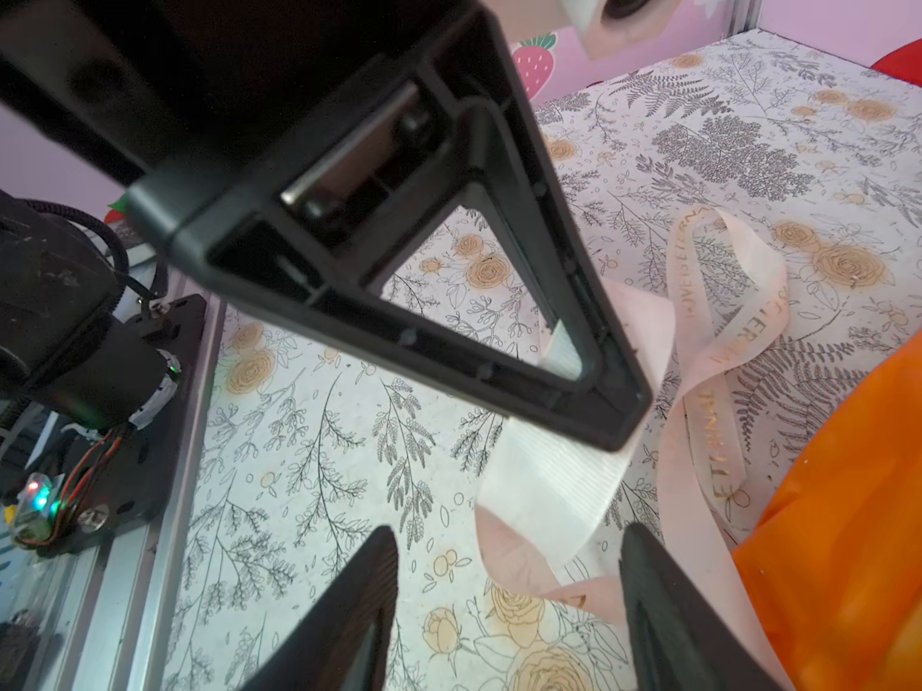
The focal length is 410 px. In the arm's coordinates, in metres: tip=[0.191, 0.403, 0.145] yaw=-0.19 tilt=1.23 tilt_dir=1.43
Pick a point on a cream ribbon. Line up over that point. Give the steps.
Cream ribbon: at (567, 494)
Spot straight below the gripper: (543, 640)
Offset right in the picture ≈ 0.015 m
Offset up in the picture ≈ 0.008 m
Picture right, in the arm's axes = (cos(yaw), sin(yaw)) = (cos(-0.19), sin(-0.19)) = (0.982, -0.189)
Picture up, in the arm's axes = (-sin(yaw), cos(yaw)) = (0.189, 0.982)
Move = offset right * picture right + offset up * picture up = 0.015 * (0.982, -0.189) + 0.008 * (0.189, 0.982) = (0.016, 0.005) m
Goal = tip + move = (0.191, 0.403) + (0.016, 0.005) = (0.207, 0.408) m
Distance to move = sqrt(0.016^2 + 0.005^2) = 0.017 m
Lined up before moving (within 0.02 m)? 0.017 < 0.02, so yes
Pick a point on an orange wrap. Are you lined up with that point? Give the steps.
Orange wrap: at (839, 560)
Spot straight below the gripper: (543, 640)
Offset right in the picture ≈ 0.108 m
Offset up in the picture ≈ 0.011 m
Picture right, in the arm's axes = (cos(yaw), sin(yaw)) = (cos(-0.19), sin(-0.19)) = (0.982, -0.189)
Picture up, in the arm's axes = (-sin(yaw), cos(yaw)) = (0.189, 0.982)
Move = offset right * picture right + offset up * picture up = 0.108 * (0.982, -0.189) + 0.011 * (0.189, 0.982) = (0.108, -0.010) m
Goal = tip + move = (0.191, 0.403) + (0.108, -0.010) = (0.299, 0.393) m
Distance to move = sqrt(0.108^2 + (-0.010)^2) = 0.108 m
Lined up (within 0.02 m)? 0.108 >= 0.02, so no
